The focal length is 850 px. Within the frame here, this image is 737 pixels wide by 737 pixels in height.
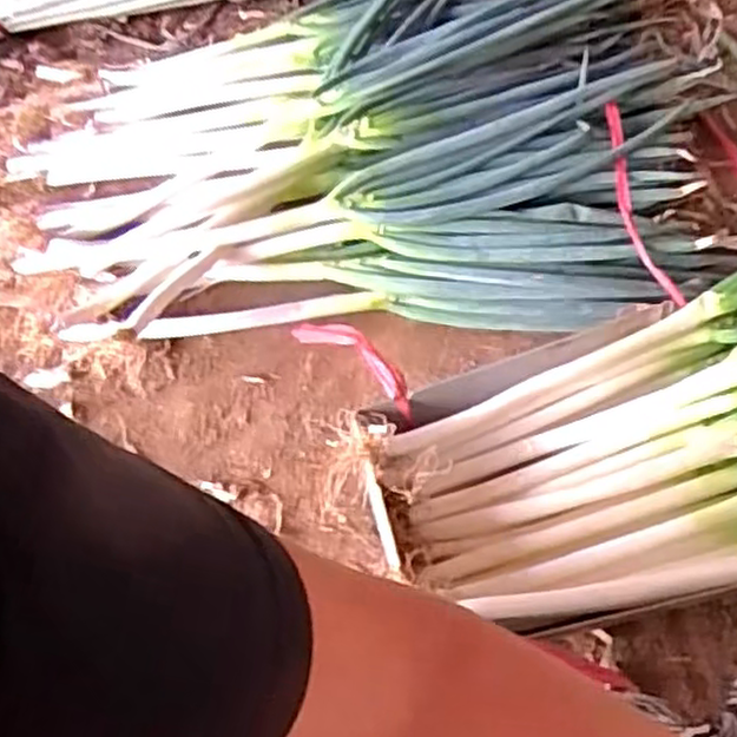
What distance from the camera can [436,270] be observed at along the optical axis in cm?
104.9

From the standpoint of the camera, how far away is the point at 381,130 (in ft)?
3.53

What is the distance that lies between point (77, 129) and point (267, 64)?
0.29m

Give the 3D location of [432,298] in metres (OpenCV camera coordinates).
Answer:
(0.079, -0.085, 1.048)

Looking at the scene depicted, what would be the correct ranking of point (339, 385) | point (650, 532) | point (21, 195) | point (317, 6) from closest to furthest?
point (650, 532) < point (339, 385) < point (21, 195) < point (317, 6)

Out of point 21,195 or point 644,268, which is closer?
point 644,268

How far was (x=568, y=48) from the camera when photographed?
1219mm

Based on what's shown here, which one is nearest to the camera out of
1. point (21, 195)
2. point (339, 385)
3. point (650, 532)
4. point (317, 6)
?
point (650, 532)

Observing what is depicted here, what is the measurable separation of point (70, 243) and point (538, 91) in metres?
0.64

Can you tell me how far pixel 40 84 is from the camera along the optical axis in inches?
53.95

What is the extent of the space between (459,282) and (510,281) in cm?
6.2

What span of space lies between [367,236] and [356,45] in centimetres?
37.5

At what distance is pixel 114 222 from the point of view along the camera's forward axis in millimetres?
1159

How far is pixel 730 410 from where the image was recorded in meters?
0.84

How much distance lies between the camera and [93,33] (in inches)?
56.55

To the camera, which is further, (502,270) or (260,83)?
(260,83)

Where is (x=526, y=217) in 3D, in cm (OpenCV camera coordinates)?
(19.7, -18.8, 106.0)

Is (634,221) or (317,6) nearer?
(634,221)

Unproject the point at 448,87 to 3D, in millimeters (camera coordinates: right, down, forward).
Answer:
(106, -366, 1128)

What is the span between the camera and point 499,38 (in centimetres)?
116.2

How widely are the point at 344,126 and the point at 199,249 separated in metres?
0.24

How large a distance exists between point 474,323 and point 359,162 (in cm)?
26.4

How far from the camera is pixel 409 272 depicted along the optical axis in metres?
1.05
